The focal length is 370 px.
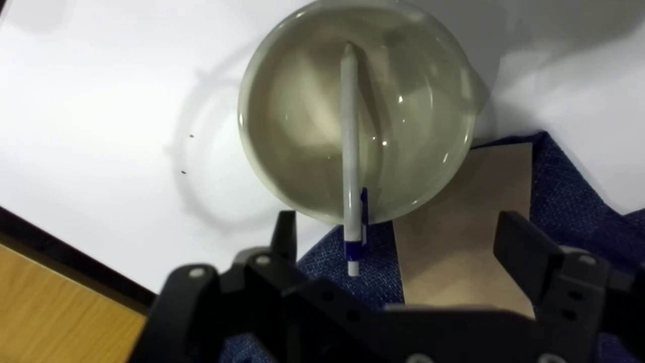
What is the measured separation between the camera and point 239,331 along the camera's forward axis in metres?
0.12

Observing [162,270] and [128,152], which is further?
[162,270]

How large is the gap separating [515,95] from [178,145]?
0.24 metres

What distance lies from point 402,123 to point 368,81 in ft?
0.11

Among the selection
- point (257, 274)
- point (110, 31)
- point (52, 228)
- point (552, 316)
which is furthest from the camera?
point (52, 228)

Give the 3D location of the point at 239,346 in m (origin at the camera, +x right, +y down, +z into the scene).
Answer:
(-0.075, 0.142, 0.321)

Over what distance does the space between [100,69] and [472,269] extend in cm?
29.9

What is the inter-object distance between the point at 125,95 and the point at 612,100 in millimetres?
336

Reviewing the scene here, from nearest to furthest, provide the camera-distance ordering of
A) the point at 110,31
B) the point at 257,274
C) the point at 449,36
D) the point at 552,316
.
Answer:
the point at 552,316 → the point at 257,274 → the point at 449,36 → the point at 110,31

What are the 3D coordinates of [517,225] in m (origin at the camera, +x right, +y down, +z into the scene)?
(0.073, 0.016, 0.141)

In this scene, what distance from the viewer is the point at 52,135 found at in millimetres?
264

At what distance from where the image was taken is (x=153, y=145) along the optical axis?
0.881ft

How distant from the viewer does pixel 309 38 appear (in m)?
0.19

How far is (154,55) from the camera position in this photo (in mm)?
239

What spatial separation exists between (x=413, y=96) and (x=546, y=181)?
13.3 cm

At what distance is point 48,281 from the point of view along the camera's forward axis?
0.32 meters

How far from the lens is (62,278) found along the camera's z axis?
32.3cm

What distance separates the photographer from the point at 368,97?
0.759 ft

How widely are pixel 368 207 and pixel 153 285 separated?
0.22 metres

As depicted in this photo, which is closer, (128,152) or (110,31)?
(110,31)

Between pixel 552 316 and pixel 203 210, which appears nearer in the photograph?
pixel 552 316

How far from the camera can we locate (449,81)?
7.82 inches

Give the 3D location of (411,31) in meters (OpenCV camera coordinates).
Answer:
(0.044, -0.077, 0.188)
